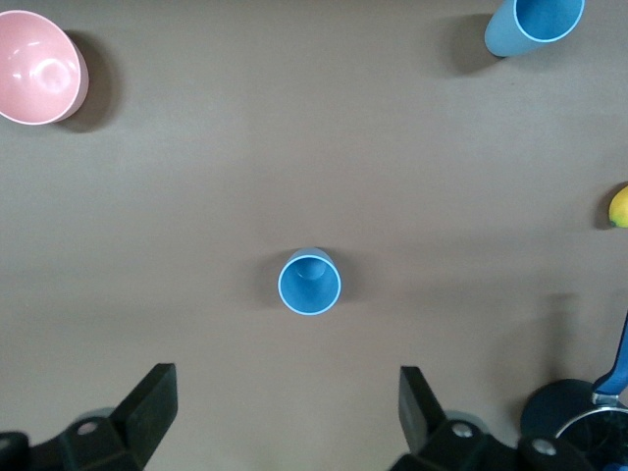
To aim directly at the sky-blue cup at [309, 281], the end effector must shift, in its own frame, down.
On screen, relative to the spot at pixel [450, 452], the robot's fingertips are higher.
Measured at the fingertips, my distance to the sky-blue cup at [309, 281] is 0.417m.
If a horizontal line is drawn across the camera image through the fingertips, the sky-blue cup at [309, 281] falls above it.
